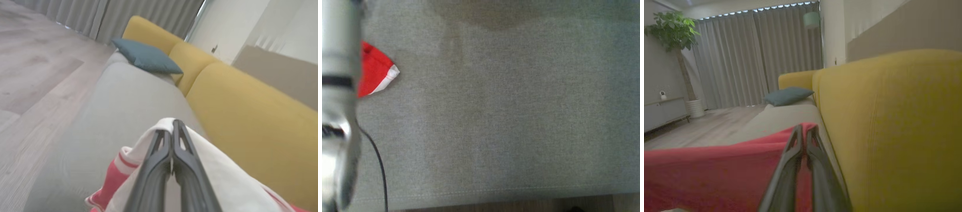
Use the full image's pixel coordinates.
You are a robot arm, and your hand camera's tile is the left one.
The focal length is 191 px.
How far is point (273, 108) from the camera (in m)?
0.717
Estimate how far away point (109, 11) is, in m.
3.079
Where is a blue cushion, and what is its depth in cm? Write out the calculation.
Position in the image: (147, 56)
Edge pixels: (114, 46), (181, 70)
Apparent span = sqrt((181 - 114)^2 + (70 - 46)^2) = 71 px
True span ≈ 58.4 cm
Distance = focal length * true span / apparent span = 191 * 58.4 / 71 = 157.1 cm
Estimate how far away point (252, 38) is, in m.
1.601
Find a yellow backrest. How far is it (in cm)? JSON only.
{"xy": [272, 125], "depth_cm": 67.0}
